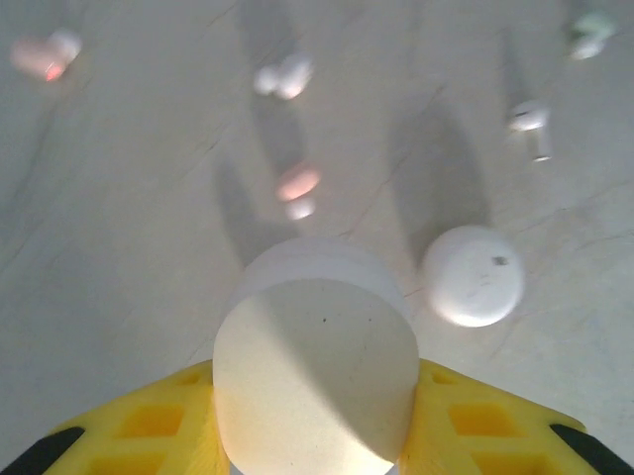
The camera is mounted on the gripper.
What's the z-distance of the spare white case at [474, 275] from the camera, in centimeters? About 18.2 centimeters
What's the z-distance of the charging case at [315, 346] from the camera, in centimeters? About 7.1 centimeters
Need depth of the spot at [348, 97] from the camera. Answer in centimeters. About 20.4 centimeters
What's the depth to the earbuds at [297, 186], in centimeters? About 18.5 centimeters
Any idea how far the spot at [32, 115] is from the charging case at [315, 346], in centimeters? About 18.8 centimeters
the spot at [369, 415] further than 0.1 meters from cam No
